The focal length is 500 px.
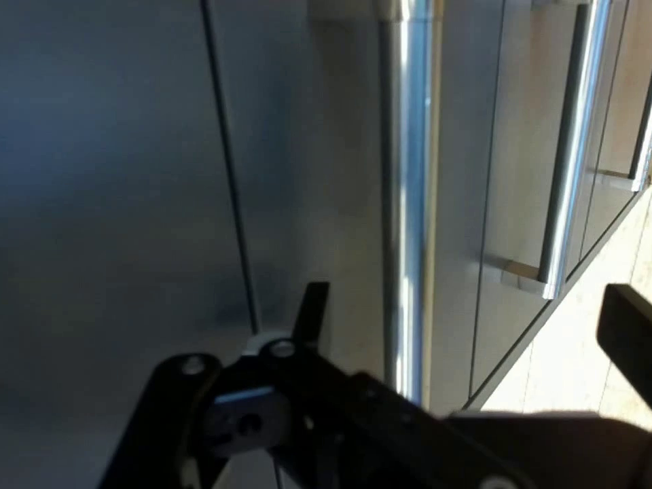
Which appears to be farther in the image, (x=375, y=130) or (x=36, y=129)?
(x=375, y=130)

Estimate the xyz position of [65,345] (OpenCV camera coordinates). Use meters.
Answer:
(-0.055, 0.021, 0.111)

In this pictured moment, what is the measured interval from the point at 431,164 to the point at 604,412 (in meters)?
0.937

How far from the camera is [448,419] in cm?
9.4

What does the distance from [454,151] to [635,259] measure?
0.678 meters

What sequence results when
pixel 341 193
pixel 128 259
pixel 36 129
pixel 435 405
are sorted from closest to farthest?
pixel 36 129, pixel 128 259, pixel 341 193, pixel 435 405

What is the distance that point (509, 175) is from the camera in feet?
0.886

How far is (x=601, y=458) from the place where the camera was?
8.1 centimetres

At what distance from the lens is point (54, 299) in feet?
0.351

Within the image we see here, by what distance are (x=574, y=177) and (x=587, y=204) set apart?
8.02 inches

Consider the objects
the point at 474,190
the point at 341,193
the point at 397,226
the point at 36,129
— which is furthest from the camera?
the point at 474,190

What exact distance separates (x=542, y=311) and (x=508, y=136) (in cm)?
20.4

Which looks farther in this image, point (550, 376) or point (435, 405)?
point (550, 376)

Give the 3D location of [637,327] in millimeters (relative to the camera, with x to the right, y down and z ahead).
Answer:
(86, 23, 131)

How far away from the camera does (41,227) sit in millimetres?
101

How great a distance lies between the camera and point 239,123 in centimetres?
12.8

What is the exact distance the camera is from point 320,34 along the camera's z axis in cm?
13.9

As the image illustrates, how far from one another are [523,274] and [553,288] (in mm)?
20

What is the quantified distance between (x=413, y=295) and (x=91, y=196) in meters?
0.090

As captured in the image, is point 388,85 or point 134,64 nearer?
point 134,64

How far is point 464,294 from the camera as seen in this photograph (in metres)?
0.267

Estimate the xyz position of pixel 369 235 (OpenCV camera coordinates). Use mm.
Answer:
(16, -3, 183)

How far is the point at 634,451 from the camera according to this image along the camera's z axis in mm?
81
